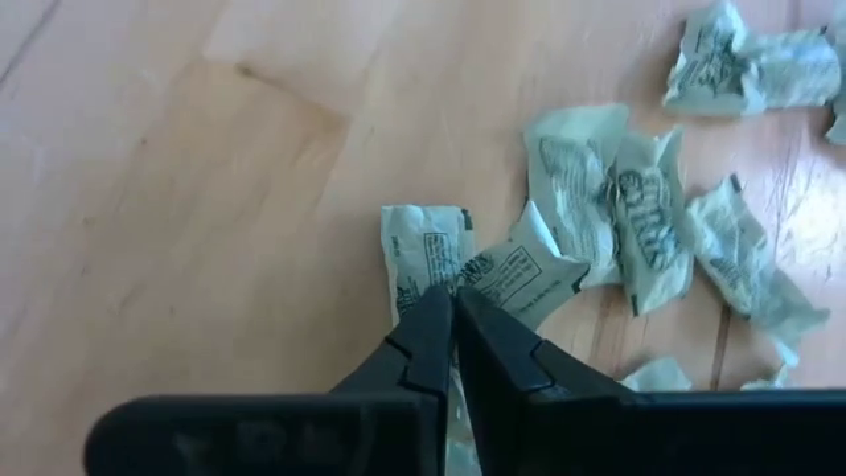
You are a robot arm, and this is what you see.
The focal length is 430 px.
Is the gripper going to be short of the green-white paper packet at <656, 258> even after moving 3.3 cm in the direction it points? no
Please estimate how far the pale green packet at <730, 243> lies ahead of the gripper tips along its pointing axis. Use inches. 1.3 in
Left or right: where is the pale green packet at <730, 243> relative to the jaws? right
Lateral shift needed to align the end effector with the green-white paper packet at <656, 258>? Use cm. 5.9 cm to the right
